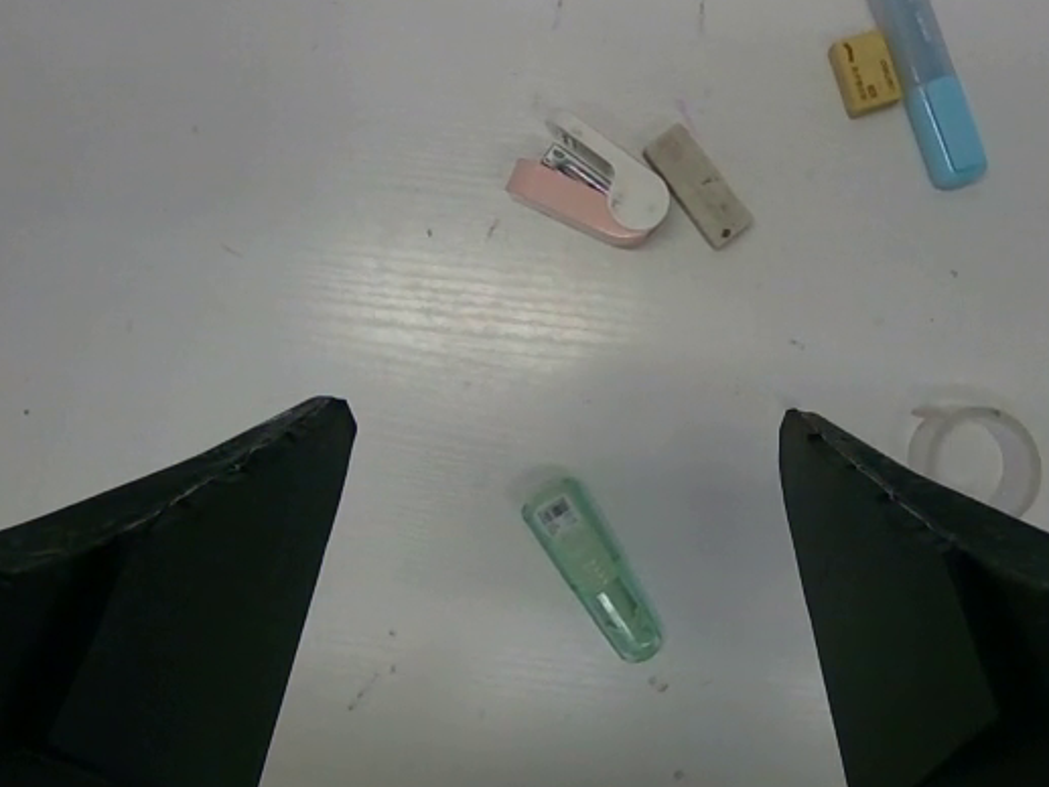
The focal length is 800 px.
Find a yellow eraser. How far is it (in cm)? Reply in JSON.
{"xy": [867, 72], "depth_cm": 34.4}
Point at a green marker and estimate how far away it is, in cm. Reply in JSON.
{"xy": [593, 566], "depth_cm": 33.5}
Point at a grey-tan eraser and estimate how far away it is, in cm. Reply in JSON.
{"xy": [698, 185], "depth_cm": 34.3}
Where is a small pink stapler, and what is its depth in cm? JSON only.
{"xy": [589, 181], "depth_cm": 33.1}
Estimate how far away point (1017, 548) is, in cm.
8.1
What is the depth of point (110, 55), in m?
0.355
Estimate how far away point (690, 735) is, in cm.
34.4
